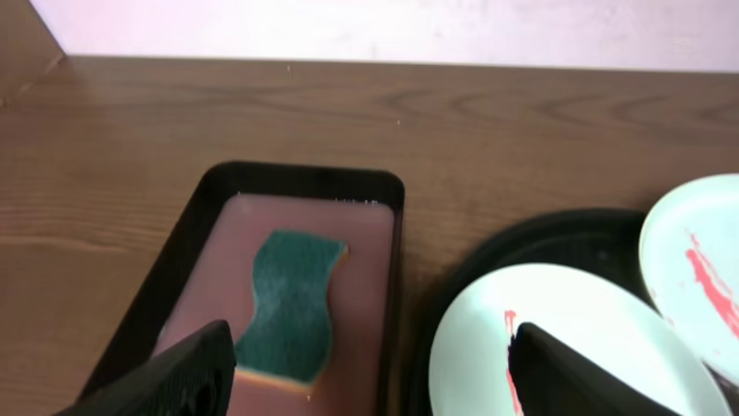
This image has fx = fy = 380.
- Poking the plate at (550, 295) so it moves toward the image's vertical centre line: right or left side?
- right
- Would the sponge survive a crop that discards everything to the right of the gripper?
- yes
